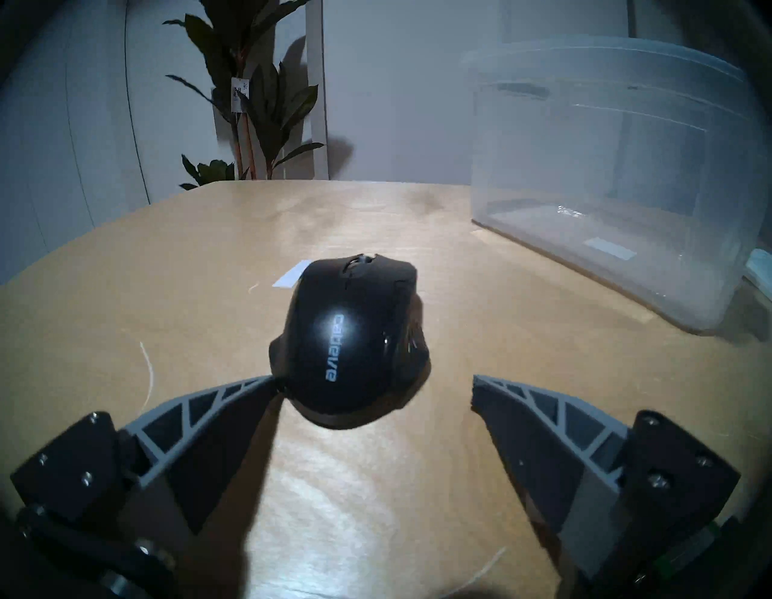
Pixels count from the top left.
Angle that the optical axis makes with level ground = 33 deg
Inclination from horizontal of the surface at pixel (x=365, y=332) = 45 deg
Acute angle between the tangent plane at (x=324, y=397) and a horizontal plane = 79 deg
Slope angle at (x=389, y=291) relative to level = 22 deg
